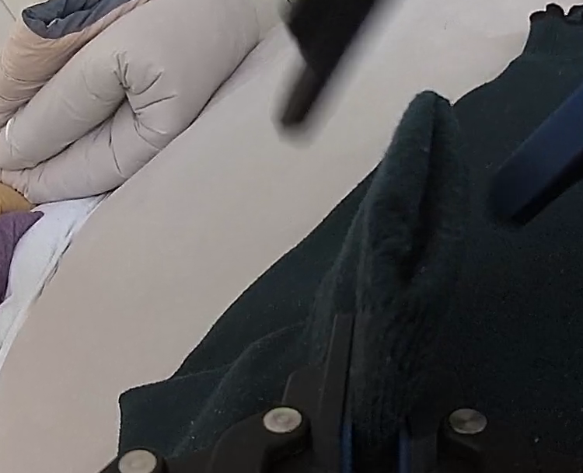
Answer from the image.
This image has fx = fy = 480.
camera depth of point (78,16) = 37.2 inches
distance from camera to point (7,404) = 20.5 inches
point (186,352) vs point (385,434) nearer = point (385,434)
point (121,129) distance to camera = 42.8 inches
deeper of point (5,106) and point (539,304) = point (5,106)
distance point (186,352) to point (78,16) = 37.9 inches
